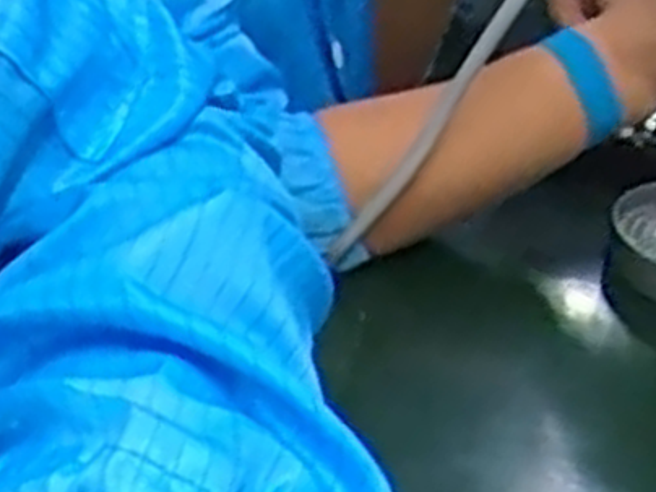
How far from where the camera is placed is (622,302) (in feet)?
2.198

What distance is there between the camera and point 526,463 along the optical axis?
0.539m

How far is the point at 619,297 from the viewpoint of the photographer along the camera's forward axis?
0.671 m

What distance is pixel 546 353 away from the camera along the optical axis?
63.8 cm

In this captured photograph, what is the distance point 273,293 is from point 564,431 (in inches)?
12.81

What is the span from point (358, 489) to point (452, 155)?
421 mm

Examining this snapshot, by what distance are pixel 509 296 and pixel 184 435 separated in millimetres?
485

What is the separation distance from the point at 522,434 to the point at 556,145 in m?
0.144

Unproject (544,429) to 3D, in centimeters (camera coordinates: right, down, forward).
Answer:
(9.7, 8.2, 57.0)

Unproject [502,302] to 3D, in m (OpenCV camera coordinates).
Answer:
(0.093, 0.030, 0.681)

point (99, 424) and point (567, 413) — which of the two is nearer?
point (99, 424)

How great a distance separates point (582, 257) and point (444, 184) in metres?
0.085

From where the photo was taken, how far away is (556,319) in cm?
66.4

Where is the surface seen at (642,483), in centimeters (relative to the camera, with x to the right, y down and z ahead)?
(13.4, 10.1, 54.3)

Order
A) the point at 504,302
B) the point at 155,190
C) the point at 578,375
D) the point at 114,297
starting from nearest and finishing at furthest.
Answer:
the point at 114,297, the point at 155,190, the point at 578,375, the point at 504,302

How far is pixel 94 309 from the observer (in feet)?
0.810

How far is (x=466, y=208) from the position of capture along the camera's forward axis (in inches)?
27.07

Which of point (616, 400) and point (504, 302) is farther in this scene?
point (504, 302)

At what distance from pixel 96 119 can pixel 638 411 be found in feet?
1.203

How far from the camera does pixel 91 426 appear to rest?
0.218 meters

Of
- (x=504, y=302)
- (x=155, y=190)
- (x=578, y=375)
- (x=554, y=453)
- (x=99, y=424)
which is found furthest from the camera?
(x=504, y=302)

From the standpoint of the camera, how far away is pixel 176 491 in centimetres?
20.8
